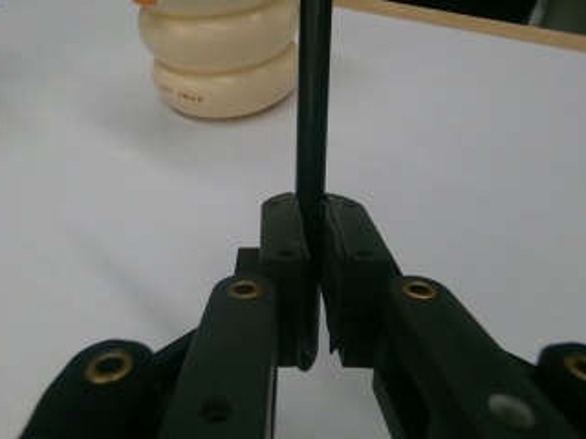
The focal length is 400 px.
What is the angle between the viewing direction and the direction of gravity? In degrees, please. 44
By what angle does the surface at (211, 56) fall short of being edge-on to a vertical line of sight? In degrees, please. 5
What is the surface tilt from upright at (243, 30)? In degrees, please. 17
